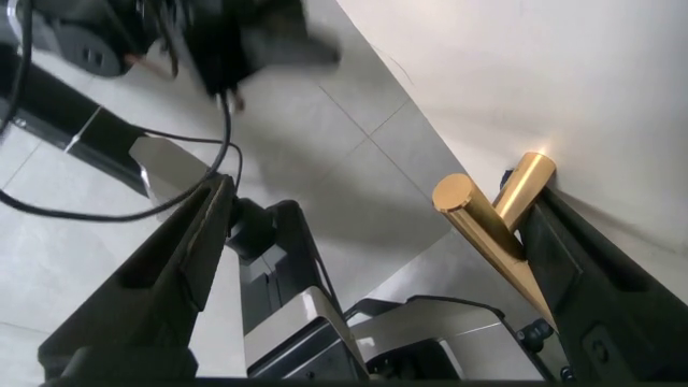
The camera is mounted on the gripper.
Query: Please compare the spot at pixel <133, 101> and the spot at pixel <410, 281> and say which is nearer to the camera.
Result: That's the spot at pixel <133, 101>.
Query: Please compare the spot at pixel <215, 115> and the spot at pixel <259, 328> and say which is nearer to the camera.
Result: That's the spot at pixel <259, 328>.
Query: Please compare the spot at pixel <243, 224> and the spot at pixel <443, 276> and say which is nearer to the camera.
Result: That's the spot at pixel <243, 224>.
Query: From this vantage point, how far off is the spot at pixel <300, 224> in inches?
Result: 24.4 in.
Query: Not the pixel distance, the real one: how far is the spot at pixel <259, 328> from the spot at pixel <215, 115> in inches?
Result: approx 14.4 in
